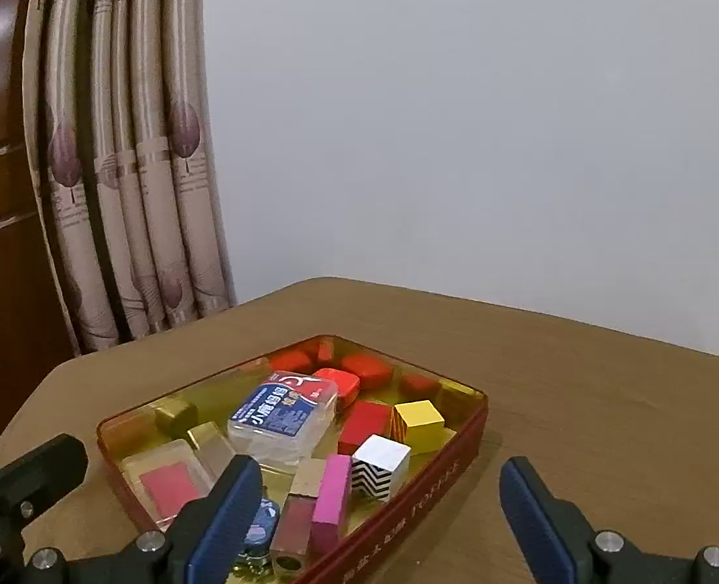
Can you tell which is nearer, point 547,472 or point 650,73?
point 547,472

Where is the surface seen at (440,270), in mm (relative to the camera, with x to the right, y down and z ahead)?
(141, -40, 704)

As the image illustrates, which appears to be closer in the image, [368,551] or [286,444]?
[368,551]

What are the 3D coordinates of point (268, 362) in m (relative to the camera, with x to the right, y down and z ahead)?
(-0.085, 0.065, 0.367)

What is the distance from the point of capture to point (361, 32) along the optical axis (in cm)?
62.9

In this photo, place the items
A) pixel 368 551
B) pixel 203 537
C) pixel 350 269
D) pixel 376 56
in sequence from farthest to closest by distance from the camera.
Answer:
pixel 350 269 → pixel 376 56 → pixel 368 551 → pixel 203 537

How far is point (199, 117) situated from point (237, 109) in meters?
0.12

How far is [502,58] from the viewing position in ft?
1.71

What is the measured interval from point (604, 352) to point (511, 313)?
15.9 centimetres

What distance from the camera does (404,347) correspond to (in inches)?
20.09

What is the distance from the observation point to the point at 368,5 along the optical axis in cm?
60.2

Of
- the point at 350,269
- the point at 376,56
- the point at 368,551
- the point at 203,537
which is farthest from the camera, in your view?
the point at 350,269

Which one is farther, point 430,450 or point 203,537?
point 430,450

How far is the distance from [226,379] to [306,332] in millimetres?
237

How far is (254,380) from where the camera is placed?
355 mm

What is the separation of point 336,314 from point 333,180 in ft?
0.97

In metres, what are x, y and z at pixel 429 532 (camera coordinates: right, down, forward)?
(0.049, 0.171, 0.249)

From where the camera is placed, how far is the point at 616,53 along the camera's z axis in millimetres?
419

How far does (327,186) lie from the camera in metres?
0.78

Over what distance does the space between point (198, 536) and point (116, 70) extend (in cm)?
97.0

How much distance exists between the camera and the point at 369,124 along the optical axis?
2.250ft

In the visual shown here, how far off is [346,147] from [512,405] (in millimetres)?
551

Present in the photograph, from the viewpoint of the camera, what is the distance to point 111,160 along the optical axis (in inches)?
28.37
